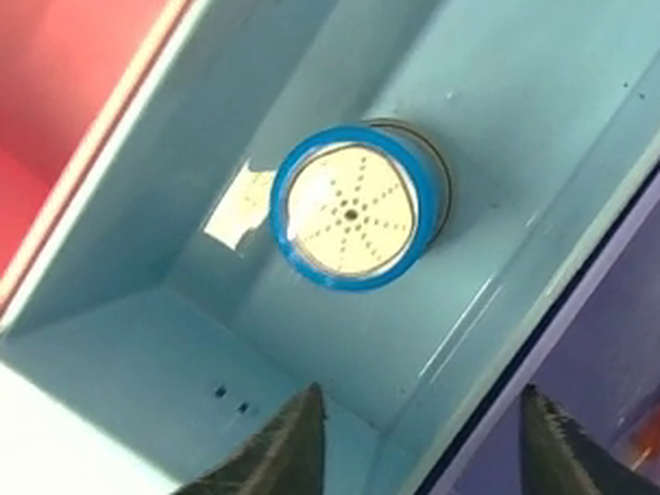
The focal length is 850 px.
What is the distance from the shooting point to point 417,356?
210 millimetres

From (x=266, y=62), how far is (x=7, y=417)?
12.0cm

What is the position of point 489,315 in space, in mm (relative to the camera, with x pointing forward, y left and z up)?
(200, -38, -16)

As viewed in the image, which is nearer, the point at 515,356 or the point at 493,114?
the point at 515,356

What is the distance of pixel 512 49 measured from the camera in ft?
0.649

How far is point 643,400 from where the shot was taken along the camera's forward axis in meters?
0.198

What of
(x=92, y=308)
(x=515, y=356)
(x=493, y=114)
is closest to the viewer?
(x=515, y=356)

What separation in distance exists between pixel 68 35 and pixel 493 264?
0.117m

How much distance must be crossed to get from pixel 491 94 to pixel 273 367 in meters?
0.085

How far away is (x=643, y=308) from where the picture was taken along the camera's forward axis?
0.196 metres

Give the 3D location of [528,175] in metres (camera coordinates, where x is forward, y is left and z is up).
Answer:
(0.201, -0.047, 0.017)

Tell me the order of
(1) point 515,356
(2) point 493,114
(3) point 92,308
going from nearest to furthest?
1. (1) point 515,356
2. (3) point 92,308
3. (2) point 493,114

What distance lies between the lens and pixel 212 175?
20.1 centimetres

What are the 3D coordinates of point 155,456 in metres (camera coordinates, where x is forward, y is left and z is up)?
(0.151, 0.030, -0.037)

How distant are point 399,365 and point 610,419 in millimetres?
54

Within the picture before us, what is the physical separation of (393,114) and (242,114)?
3.7 cm

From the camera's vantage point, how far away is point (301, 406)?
0.137m

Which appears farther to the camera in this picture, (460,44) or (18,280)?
(460,44)

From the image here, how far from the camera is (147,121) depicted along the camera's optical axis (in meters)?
0.147

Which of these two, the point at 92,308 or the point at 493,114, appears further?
the point at 493,114

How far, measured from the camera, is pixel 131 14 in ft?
0.704

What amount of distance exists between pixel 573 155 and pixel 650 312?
0.042 metres

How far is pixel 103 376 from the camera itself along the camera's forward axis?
16.3 centimetres
